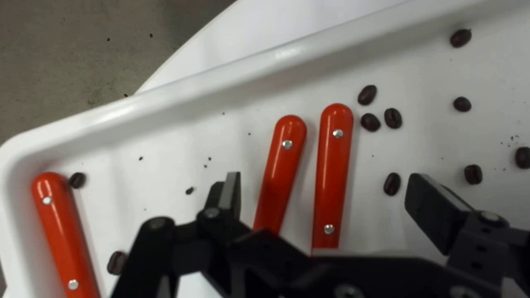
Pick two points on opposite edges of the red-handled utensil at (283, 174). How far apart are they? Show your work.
Real size ≈ 1.6 cm
Edge pixels: (265, 170), (294, 177)
Apparent size = √((294 - 265)² + (177 - 170)²) = 30 px
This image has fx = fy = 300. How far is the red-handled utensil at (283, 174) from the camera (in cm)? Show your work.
Depth = focal length · real size / apparent size = 300 · 1.6 / 30 = 16.0 cm
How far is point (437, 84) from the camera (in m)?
0.163
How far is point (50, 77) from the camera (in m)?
0.967
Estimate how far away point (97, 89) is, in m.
0.963
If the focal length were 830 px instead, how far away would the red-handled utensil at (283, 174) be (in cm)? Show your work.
Depth = focal length · real size / apparent size = 830 · 1.6 / 30 = 44.3 cm
